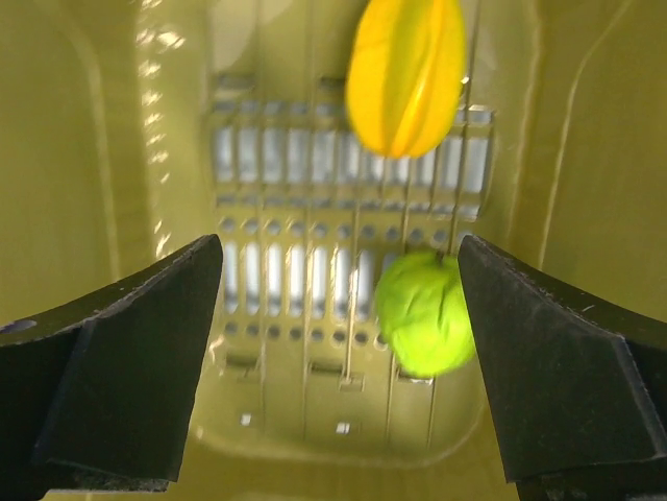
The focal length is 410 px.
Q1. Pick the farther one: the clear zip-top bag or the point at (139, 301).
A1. Not in this picture

Q2. So how much further back is the point at (163, 214) than the point at (614, 409), then?
A2. 205mm

Q3. Find the depth of the point at (217, 126).
A3. 262mm

